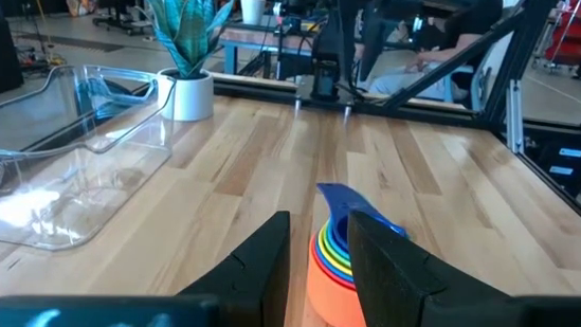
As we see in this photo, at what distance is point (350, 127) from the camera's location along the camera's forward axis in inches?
26.27

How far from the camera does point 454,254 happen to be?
0.363m

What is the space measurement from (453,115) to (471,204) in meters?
0.347

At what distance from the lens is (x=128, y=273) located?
0.979ft

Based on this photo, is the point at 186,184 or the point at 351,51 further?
the point at 186,184

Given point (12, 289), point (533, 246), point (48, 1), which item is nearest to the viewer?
point (12, 289)

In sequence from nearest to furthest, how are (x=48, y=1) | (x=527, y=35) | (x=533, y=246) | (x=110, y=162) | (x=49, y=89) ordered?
(x=110, y=162) → (x=533, y=246) → (x=49, y=89) → (x=527, y=35) → (x=48, y=1)

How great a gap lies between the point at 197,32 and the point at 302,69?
1297mm

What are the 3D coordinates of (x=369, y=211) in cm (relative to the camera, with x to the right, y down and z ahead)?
(6.8, 4.1, 29.4)

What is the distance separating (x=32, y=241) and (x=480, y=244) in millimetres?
463

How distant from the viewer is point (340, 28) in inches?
12.05

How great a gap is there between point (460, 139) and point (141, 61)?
3.647 meters

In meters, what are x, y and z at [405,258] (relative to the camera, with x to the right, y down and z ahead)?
(0.025, 0.020, 0.073)

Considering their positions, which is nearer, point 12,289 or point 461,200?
point 12,289

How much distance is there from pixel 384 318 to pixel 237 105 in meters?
0.677

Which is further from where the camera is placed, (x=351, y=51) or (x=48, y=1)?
(x=48, y=1)

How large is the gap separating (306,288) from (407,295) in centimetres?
25.5

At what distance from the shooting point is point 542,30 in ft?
2.097

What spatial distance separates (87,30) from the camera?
4775 millimetres

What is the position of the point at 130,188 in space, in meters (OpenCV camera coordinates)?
(-0.193, 0.031, 0.414)

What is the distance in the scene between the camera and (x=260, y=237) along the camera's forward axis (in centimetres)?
8.4

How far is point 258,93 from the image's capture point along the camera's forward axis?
757 millimetres

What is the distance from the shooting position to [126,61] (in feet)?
11.655
